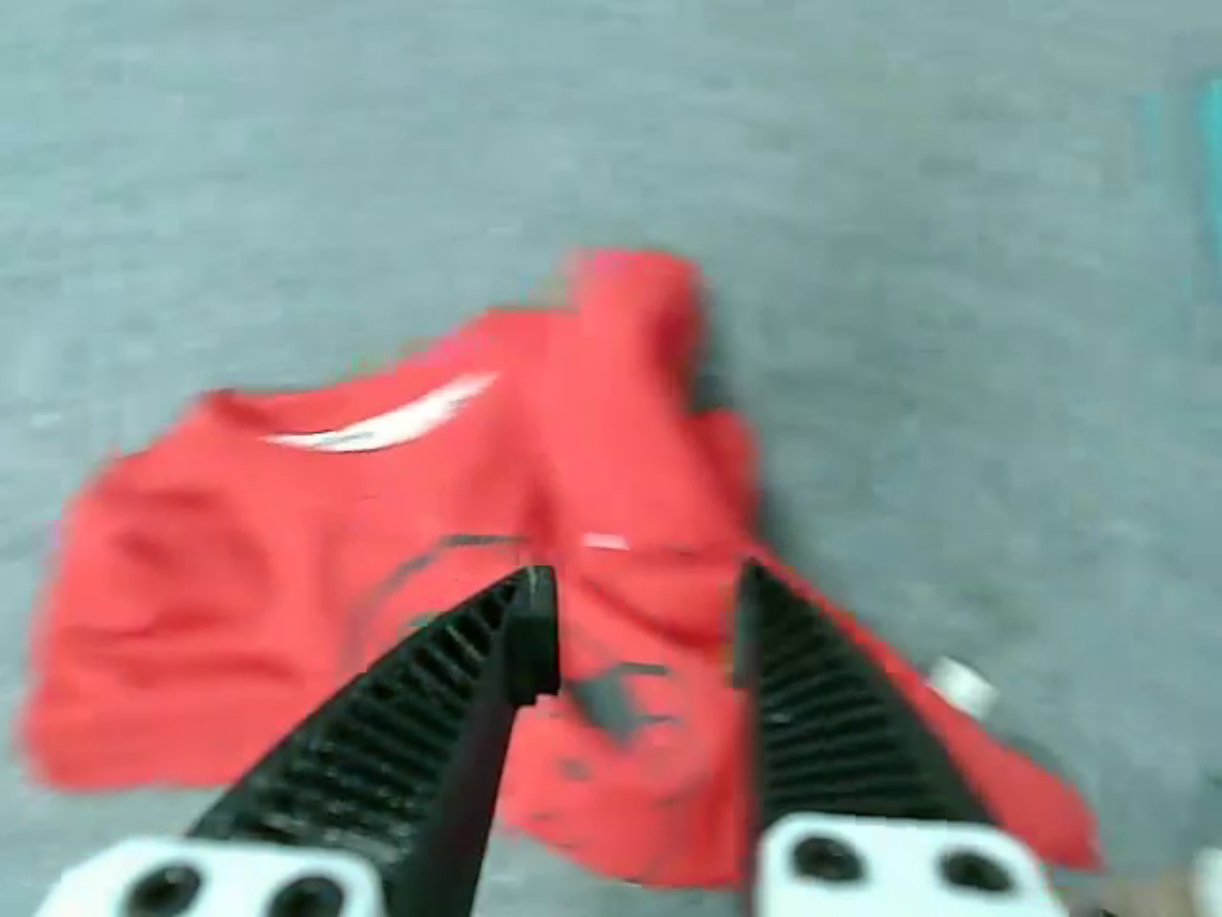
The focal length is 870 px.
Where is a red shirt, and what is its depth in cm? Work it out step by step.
Position in the image: (249, 558)
Edge pixels: (550, 843), (646, 255)
Span in pixels = sqrt((646 - 550)^2 + (843 - 255)^2) = 596 px
Real span ≈ 21.1 cm
Distance = focal length * real span / span in pixels = 870 * 21.1 / 596 = 30.8 cm
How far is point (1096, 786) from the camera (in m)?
0.304
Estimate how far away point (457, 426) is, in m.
0.312
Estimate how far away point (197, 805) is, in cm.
32.7
